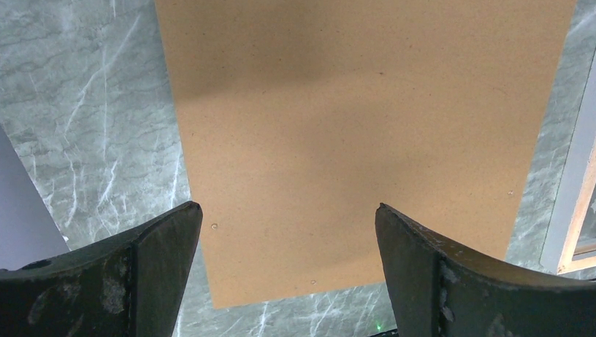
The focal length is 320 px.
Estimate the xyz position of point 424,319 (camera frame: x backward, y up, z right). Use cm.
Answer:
(-9.0, -4.4, 3.7)

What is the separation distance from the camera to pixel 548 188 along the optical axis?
0.311 meters

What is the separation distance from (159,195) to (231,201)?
0.182ft

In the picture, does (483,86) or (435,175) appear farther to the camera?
(435,175)

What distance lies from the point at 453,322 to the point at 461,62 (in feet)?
0.738

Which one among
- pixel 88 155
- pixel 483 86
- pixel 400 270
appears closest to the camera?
pixel 400 270

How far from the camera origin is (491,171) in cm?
28.7

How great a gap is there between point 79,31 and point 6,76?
0.056 m

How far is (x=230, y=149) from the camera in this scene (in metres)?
0.239

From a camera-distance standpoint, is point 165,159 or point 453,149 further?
point 453,149

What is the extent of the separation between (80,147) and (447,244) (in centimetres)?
24.1

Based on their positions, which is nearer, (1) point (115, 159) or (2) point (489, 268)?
(2) point (489, 268)

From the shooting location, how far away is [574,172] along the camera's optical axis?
0.309 m

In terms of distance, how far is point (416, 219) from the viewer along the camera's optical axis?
0.967ft

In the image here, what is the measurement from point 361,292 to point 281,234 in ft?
0.380

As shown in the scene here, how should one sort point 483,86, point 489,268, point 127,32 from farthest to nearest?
point 483,86 > point 127,32 > point 489,268

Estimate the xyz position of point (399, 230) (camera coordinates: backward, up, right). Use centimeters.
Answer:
(-11.2, -2.2, 3.6)

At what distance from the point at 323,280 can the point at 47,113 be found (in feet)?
0.854

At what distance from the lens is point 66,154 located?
22.3 cm

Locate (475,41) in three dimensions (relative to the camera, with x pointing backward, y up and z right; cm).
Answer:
(-23.8, 9.7, 13.5)

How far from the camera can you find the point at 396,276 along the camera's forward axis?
0.115 metres

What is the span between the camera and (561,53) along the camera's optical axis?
254 mm

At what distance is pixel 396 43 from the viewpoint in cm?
22.9
